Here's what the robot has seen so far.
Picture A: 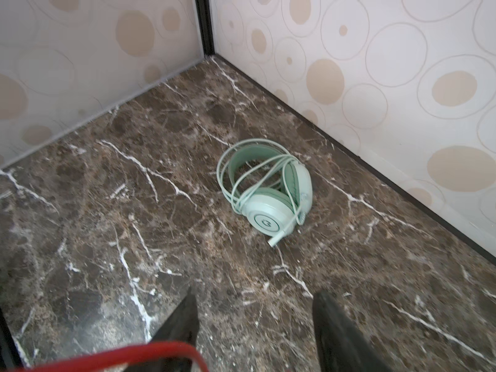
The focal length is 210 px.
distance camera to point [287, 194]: 0.377 m
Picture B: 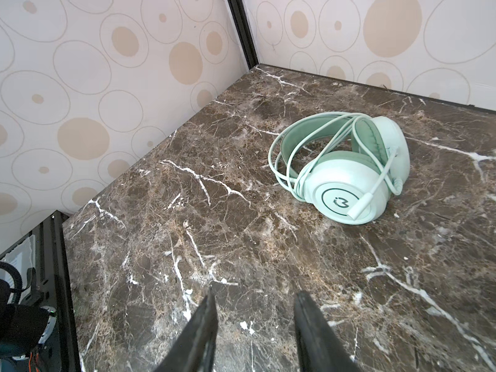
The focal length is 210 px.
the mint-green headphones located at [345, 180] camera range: 0.240 m
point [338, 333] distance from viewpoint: 0.238 m
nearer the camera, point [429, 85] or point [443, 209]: point [443, 209]
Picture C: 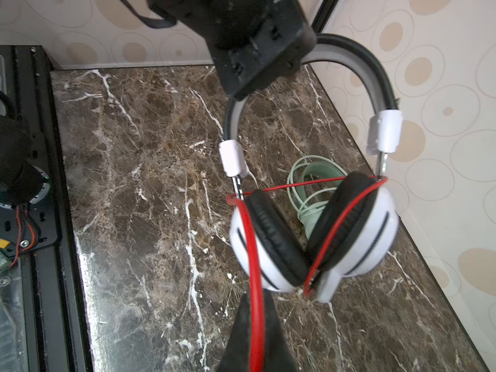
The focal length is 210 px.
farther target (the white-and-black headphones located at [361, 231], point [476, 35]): point [476, 35]
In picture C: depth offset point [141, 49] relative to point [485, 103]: 0.152 m
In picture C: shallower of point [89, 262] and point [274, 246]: point [274, 246]
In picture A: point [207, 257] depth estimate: 0.412 m
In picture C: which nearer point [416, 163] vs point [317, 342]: point [317, 342]
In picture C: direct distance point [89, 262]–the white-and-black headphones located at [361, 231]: 0.399 m
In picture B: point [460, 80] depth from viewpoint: 0.356 m
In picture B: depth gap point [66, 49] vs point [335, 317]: 0.219 m
